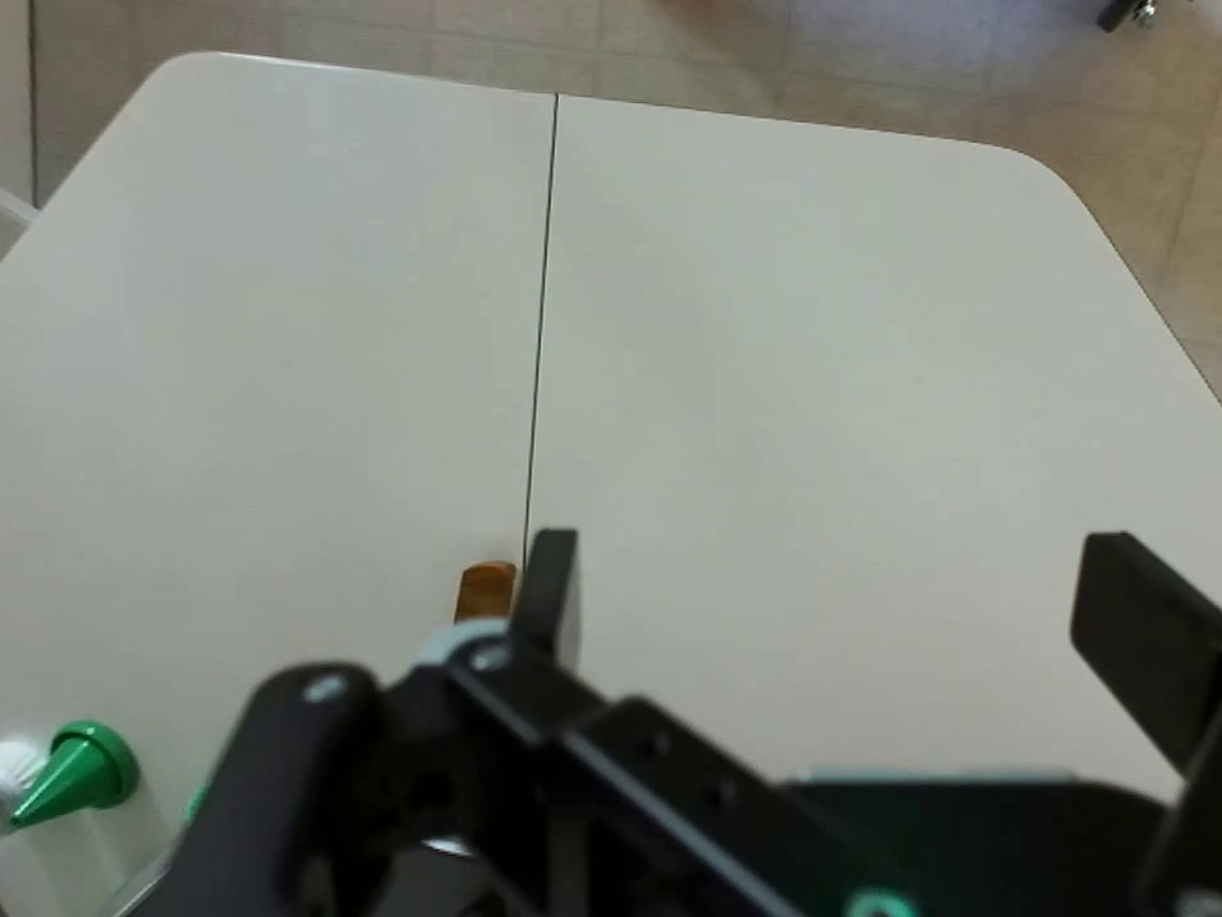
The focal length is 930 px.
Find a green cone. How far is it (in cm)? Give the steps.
Pixel: (91, 772)
Opposite edges: (59, 731), (78, 809)
Size in the image = √((78 − 59)² + (809 − 731)²) = 80 px
Real size ≈ 6.1 cm
Depth = focal length × real size / size in the image = 930 × 6.1 / 80 = 70.9 cm
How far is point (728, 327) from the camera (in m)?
0.462
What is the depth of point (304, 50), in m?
1.212
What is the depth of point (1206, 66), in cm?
95.4
